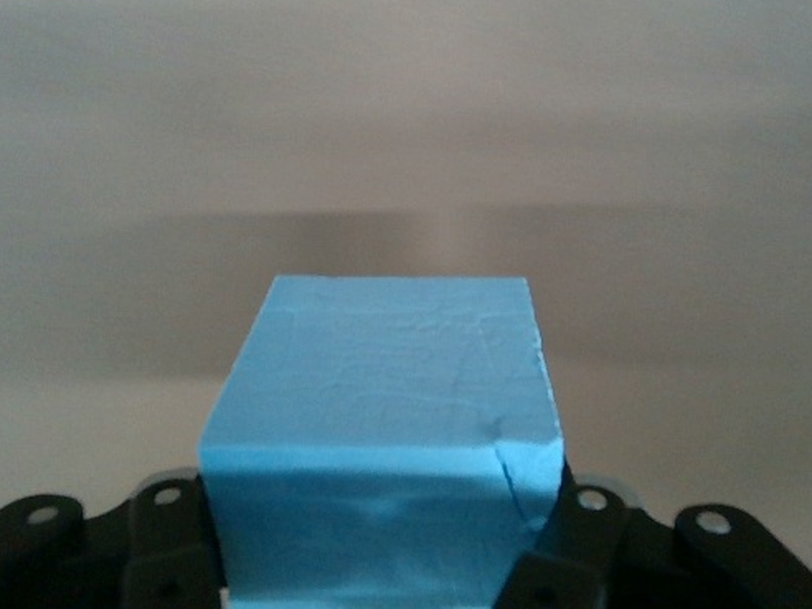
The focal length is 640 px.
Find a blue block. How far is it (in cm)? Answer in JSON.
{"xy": [383, 448], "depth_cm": 11.1}
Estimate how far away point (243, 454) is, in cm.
11.0
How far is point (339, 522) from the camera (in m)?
0.114
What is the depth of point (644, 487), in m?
0.280
